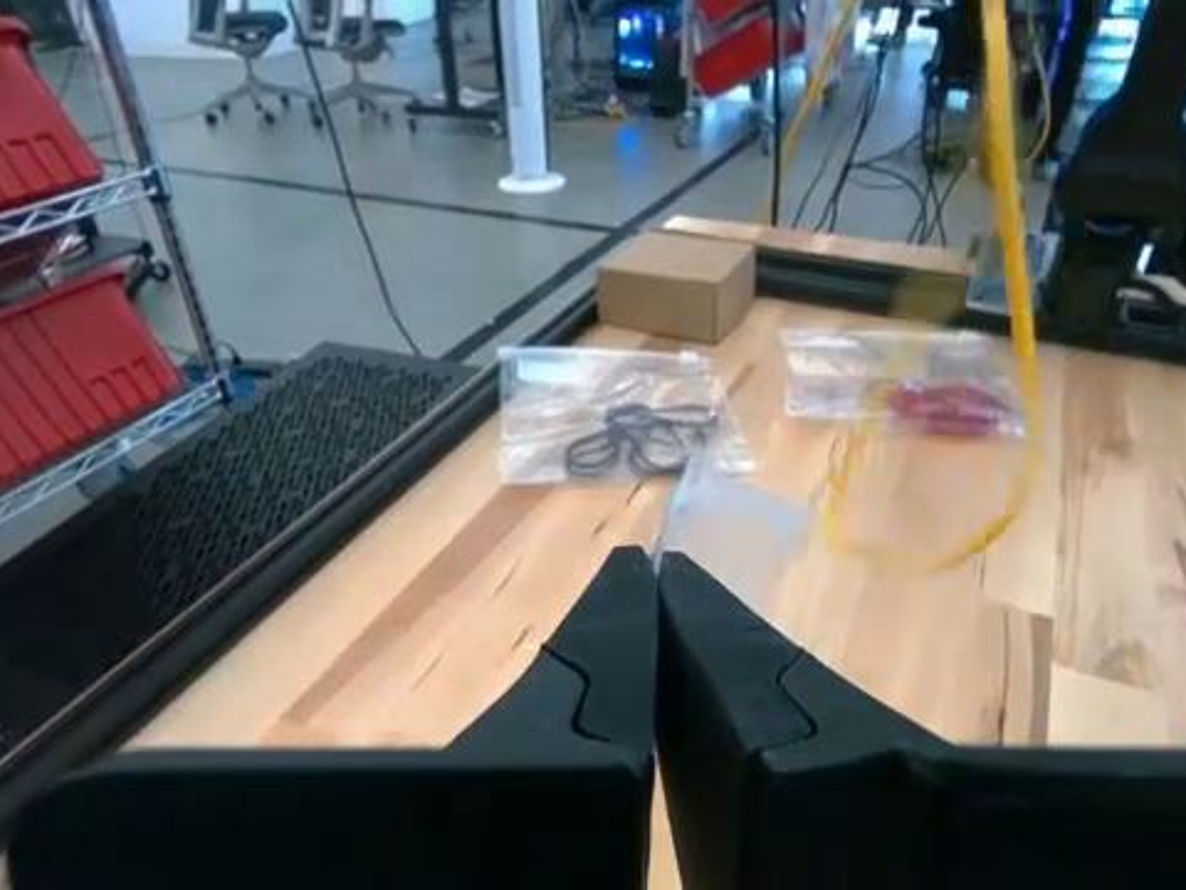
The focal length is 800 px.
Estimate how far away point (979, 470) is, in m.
0.494
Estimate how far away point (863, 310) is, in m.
0.686
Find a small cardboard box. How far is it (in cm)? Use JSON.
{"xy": [675, 280], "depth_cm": 64.1}
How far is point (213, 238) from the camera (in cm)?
329.8
